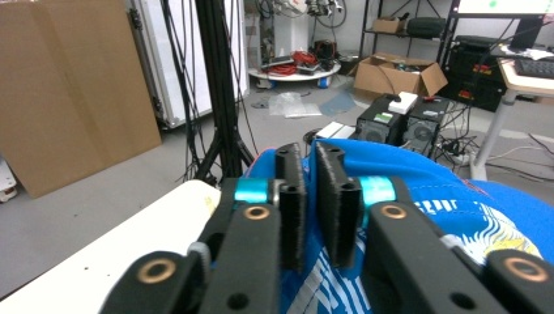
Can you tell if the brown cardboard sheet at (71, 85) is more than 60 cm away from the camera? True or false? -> true
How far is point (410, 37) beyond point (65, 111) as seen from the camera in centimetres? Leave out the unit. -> 108
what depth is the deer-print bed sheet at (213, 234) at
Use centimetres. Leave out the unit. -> deer-print bed sheet not found
